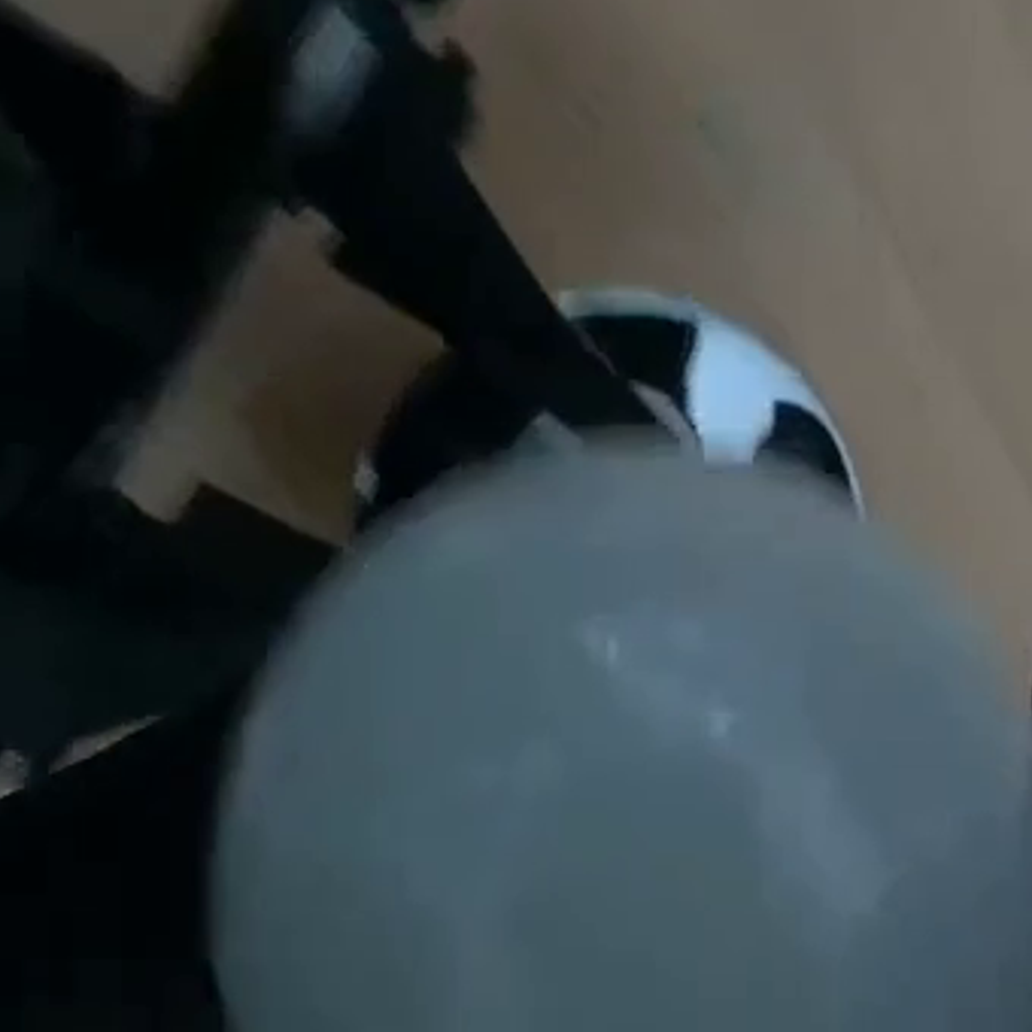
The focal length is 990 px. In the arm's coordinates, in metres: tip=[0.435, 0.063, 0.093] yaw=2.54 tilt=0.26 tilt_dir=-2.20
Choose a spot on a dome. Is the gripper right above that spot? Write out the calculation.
Dome: pixel (638, 745)
Where the gripper would land: (710, 659)
Offset right in the picture ≈ -0.009 m
Offset up in the picture ≈ 0.006 m, after correcting for the viewing angle (in raw pixels, the point is below the landing spot)
Picture right, in the arm's axes = (cos(yaw), sin(yaw)) = (cos(2.54), sin(2.54)) = (-0.824, 0.566)
Picture up, in the arm's axes = (-sin(yaw), cos(yaw)) = (-0.566, -0.824)
Move = offset right × picture right + offset up × picture up = -0.009 × (-0.824, 0.566) + 0.006 × (-0.566, -0.824) = (0.004, -0.010) m
Target = tip + move = (0.435, 0.063) + (0.004, -0.010) = (0.439, 0.053) m
Length of the move = √(0.004² + (-0.010)²) = 0.011 m
Lined up (within 0.02 m)? 0.011 < 0.02, so yes
